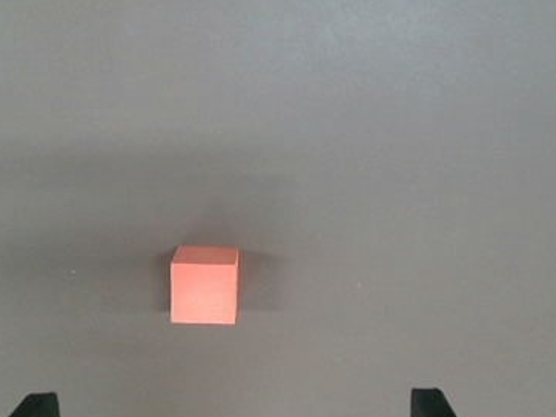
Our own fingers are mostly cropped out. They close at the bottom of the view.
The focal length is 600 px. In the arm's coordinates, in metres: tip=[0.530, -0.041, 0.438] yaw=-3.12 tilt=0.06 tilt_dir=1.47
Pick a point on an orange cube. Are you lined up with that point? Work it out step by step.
Orange cube: at (201, 270)
Going straight down, the gripper lands at: (263, 166)
Offset right in the image ≈ -0.058 m
Offset up in the image ≈ -0.090 m
Image right, in the arm's axes = (cos(yaw), sin(yaw)) = (cos(-3.12), sin(-3.12)) = (-1.000, -0.022)
Image up, in the arm's axes = (-sin(yaw), cos(yaw)) = (0.022, -1.000)
Move = offset right × image right + offset up × image up = -0.058 × (-1.000, -0.022) + (-0.090) × (0.022, -1.000) = (0.056, 0.091) m
New position = tip + move = (0.530, -0.041) + (0.056, 0.091) = (0.586, 0.050) m
Distance to move = √(0.056² + 0.091²) = 0.107 m
Lined up (within 0.02 m)? 0.107 ≥ 0.02, so no
